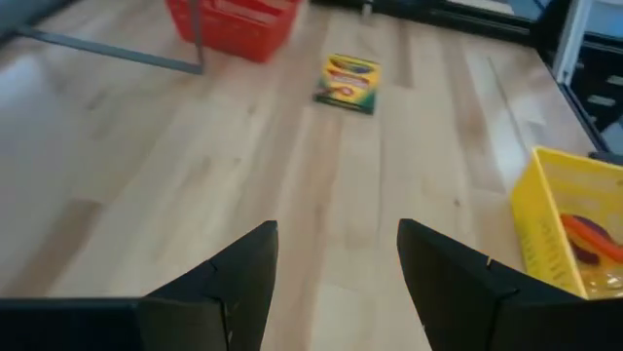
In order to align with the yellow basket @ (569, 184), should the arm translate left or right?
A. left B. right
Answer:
B
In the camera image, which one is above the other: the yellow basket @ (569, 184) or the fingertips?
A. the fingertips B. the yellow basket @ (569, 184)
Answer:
B
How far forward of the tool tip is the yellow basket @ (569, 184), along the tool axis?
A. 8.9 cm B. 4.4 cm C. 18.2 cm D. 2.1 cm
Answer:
C
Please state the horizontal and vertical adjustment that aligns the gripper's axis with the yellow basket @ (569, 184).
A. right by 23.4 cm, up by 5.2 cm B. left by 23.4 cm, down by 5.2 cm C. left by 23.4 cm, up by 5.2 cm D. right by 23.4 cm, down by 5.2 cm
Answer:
D
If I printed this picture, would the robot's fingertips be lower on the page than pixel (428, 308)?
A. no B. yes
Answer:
A
